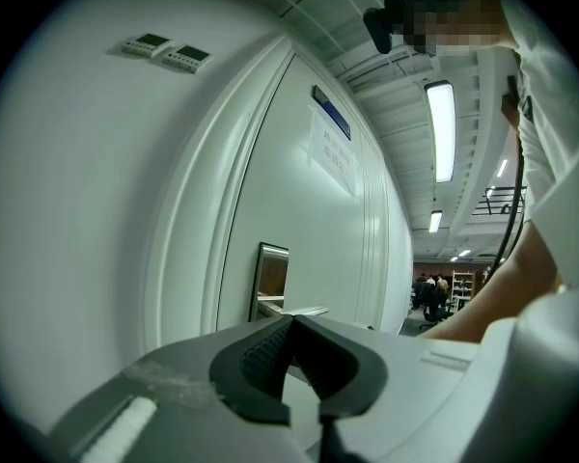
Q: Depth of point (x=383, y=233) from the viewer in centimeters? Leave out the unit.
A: 83.1
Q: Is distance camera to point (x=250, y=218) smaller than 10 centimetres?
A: No.
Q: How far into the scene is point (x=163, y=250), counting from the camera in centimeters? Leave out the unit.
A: 14.2
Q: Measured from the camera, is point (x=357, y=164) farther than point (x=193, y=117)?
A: Yes.
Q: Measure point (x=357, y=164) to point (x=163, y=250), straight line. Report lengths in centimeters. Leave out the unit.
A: 75.7
